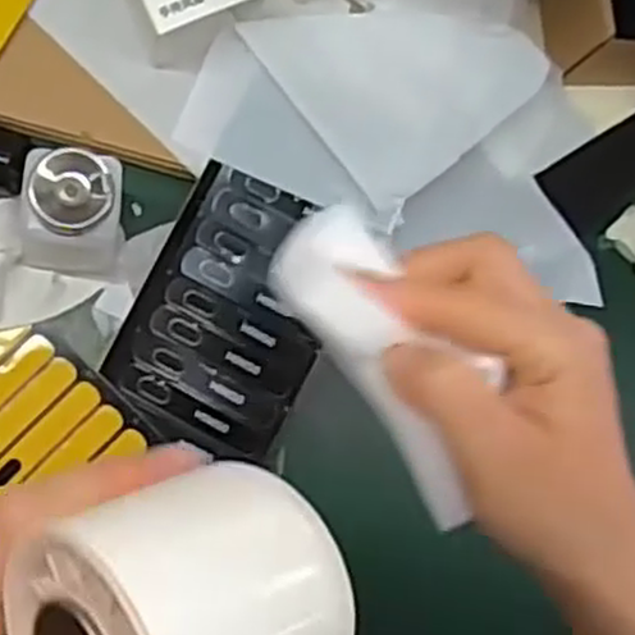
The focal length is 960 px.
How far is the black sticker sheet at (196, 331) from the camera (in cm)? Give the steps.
Opposite edges: (275, 185), (150, 444)
Physical span ≈ 17.0 cm
Span in pixels = √((275 − 150)² + (444 − 185)²) = 288 px
Depth = focal length × physical span / span in pixels = 960 × 17.0 / 288 = 56.7 cm
